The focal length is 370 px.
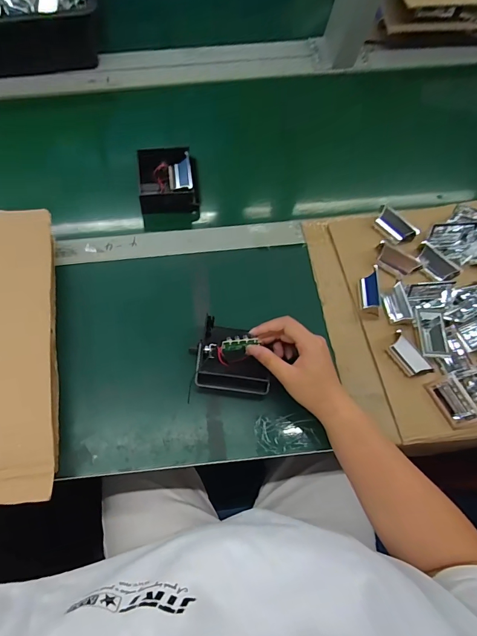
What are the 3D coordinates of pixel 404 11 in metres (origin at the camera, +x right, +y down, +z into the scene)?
(0.264, -0.500, 0.757)

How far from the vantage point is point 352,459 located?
0.433m

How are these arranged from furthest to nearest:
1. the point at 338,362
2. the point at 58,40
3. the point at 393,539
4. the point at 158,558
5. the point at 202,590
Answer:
the point at 58,40 → the point at 338,362 → the point at 393,539 → the point at 158,558 → the point at 202,590

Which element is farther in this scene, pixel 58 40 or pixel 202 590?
pixel 58 40

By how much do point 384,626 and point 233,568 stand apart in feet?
0.356

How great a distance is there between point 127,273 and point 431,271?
43.3 cm

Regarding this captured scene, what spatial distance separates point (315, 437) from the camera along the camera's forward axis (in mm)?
465

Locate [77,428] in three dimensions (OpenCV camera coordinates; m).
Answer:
(-0.205, 0.142, 0.425)

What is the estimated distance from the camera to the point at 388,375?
508 mm

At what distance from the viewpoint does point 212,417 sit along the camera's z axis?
0.455 meters

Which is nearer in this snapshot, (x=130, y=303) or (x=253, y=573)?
(x=253, y=573)

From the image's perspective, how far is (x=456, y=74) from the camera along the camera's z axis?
0.952 meters

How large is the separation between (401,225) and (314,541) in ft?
1.474

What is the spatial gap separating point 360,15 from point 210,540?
0.781 meters

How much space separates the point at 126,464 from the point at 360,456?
0.899ft

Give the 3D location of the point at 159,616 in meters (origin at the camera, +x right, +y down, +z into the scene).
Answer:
(-0.053, 0.205, 0.220)

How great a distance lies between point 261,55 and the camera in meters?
0.770

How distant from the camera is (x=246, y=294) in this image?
0.532 meters

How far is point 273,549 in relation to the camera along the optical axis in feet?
0.974

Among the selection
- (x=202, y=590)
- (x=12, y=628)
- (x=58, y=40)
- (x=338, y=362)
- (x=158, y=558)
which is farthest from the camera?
(x=58, y=40)

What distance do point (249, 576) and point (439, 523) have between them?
0.778 feet

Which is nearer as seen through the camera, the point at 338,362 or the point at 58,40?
the point at 338,362

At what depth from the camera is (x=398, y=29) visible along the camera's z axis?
754 mm
